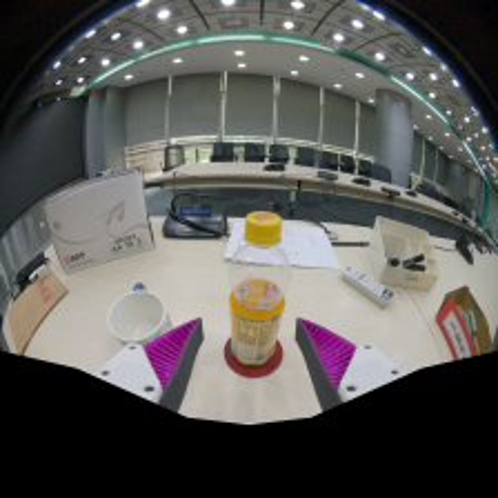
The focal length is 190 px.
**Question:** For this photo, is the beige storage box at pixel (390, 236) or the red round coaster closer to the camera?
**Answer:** That's the red round coaster.

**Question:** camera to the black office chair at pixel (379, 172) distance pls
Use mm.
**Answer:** The black office chair at pixel (379, 172) sits about 2640 millimetres away.

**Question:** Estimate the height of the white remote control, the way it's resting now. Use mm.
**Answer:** I'd say 26 millimetres.

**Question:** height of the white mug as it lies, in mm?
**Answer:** Its top is 81 millimetres up.

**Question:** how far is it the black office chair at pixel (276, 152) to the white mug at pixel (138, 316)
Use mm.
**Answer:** 4991 millimetres or so.

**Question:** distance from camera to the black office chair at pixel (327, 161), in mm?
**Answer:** It's roughly 4642 millimetres from the lens.

